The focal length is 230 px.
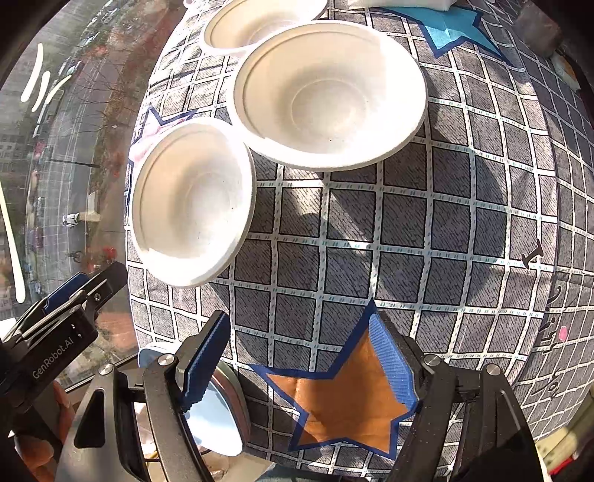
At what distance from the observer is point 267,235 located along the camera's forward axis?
0.197 m

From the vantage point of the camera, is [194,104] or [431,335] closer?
[431,335]

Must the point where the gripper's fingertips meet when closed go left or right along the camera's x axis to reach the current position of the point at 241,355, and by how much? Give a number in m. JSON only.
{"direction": "left", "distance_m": 0.060}

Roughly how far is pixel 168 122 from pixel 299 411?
37.2 cm

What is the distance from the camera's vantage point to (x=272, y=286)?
0.198 meters

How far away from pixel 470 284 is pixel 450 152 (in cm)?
11.4

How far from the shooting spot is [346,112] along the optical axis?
0.166m

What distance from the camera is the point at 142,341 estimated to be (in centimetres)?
25.4

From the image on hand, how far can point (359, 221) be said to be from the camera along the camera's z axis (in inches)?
6.97

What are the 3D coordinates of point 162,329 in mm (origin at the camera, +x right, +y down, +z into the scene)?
(-171, 97, 241)

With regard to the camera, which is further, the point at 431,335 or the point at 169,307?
the point at 169,307

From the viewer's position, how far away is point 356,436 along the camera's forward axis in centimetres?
18.4

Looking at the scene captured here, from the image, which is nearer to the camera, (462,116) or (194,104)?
(462,116)

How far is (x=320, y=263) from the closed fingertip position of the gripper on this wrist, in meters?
0.066

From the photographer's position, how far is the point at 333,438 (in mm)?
190

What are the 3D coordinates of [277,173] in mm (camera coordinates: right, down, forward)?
(-18, -69, 192)

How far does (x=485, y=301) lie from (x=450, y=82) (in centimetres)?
20.9

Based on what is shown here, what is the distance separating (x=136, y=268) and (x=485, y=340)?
0.405 metres

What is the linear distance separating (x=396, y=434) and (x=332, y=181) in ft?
0.873

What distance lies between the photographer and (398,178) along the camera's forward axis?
6.55 inches

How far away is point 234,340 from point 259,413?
0.097 meters

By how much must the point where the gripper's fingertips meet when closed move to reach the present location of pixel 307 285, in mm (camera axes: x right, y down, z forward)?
(6, -9, 61)

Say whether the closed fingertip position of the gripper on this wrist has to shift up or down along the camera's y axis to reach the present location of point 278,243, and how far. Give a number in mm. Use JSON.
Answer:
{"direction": "up", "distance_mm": 44}

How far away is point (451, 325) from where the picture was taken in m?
0.159

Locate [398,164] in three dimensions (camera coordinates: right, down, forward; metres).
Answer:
(0.081, -0.072, 0.166)
